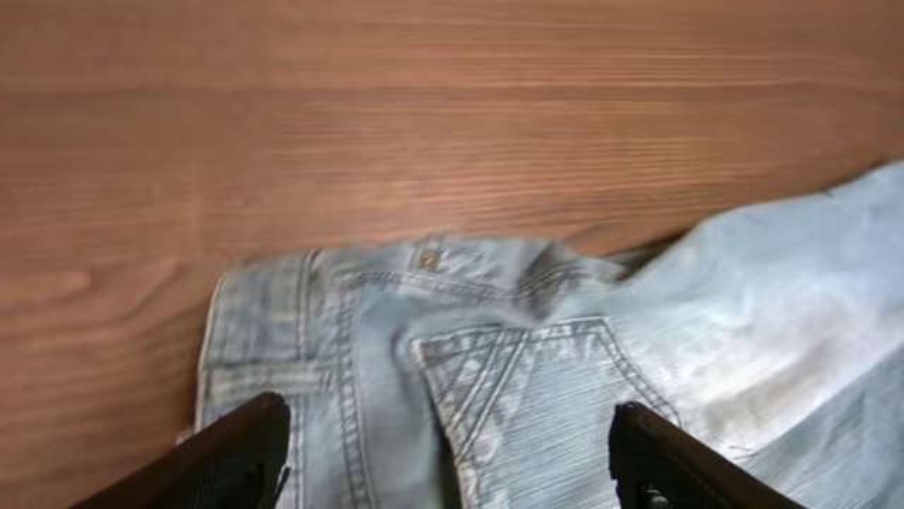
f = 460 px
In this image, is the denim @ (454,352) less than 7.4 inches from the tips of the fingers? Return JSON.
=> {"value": true}
